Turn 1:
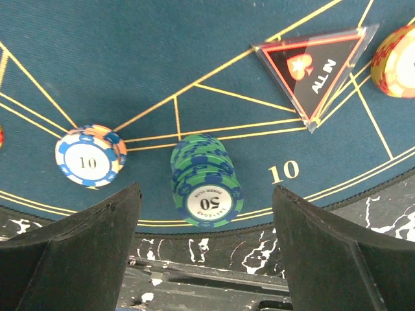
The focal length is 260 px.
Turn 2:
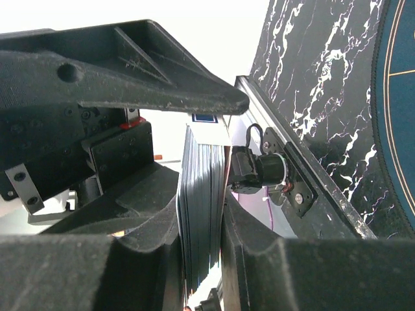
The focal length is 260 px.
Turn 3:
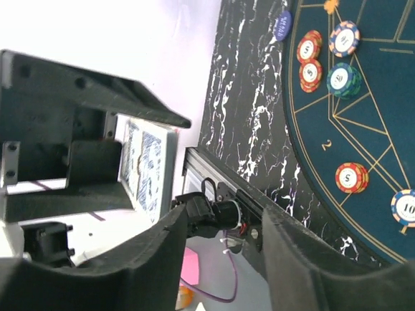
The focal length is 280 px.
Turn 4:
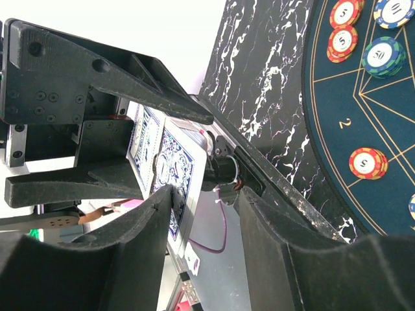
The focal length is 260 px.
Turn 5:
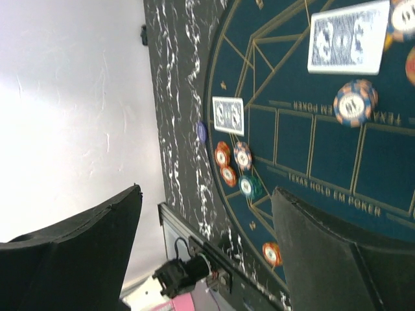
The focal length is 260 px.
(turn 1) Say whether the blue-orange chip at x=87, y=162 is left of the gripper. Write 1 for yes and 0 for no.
1
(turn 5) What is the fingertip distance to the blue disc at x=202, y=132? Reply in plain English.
The blue disc at x=202, y=132 sits 42.0 cm from the gripper's fingertips.
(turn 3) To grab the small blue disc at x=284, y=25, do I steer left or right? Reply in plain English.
The lateral correction needed for the small blue disc at x=284, y=25 is to the right.
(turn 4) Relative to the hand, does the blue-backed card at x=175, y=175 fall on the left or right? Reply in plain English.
The side of the gripper that the blue-backed card at x=175, y=175 is on is the left.
